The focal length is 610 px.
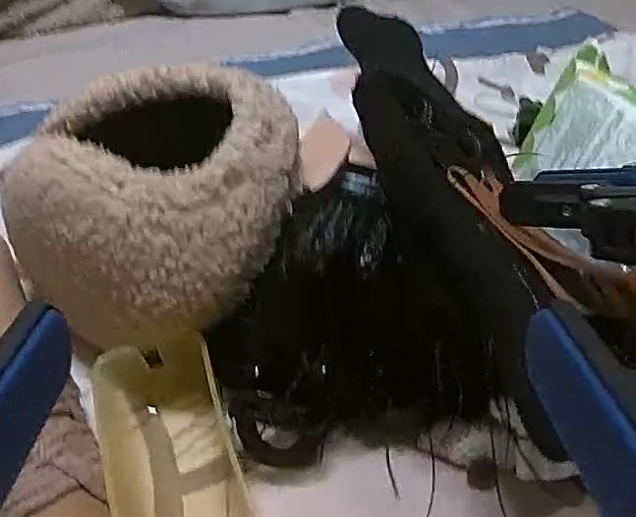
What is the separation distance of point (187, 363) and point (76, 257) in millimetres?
65

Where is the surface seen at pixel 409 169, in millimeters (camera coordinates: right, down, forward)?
(37, -36, 242)

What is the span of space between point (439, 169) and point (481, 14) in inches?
18.97

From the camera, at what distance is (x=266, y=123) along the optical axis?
24.0 centimetres

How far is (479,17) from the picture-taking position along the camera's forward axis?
24.77 inches

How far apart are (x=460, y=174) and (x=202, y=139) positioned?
4.61 inches

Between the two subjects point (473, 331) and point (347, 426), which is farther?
point (347, 426)

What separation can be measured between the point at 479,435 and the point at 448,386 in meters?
0.038

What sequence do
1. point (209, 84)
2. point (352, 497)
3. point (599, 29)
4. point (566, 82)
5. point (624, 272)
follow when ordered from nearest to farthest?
point (624, 272)
point (352, 497)
point (209, 84)
point (566, 82)
point (599, 29)

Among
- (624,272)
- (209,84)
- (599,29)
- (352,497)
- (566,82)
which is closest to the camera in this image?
(624,272)

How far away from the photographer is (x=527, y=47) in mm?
538

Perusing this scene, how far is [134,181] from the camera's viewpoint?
222 mm

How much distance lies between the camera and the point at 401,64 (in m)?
0.299

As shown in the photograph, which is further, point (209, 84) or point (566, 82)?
point (566, 82)

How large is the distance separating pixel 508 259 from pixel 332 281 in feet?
0.220

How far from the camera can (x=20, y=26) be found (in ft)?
1.854

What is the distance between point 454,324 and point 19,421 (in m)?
0.164

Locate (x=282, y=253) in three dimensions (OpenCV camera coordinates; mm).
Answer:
(-14, -2, 242)

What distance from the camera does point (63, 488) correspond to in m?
0.191

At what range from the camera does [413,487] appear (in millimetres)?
235

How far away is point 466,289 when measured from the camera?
0.694 ft

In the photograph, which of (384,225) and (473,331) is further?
(384,225)

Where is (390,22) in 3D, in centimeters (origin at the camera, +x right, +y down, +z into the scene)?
(4.3, -13.4, 32.7)
